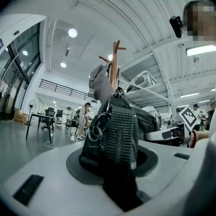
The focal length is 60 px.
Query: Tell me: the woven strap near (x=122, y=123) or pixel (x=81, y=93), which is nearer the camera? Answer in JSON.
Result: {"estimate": "woven strap near (x=122, y=123)"}
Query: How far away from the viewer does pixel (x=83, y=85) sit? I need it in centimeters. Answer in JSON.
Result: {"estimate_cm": 594}
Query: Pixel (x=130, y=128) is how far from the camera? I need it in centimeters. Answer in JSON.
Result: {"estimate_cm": 6}
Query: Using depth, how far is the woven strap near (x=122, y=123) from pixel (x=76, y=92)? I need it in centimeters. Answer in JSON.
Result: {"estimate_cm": 632}
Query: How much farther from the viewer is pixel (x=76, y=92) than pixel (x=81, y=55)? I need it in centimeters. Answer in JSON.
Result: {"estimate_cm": 198}
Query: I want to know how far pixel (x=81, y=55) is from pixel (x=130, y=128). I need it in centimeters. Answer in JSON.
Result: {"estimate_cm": 534}
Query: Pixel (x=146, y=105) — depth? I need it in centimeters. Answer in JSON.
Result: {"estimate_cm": 113}
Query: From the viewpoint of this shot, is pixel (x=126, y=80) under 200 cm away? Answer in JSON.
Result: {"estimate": true}
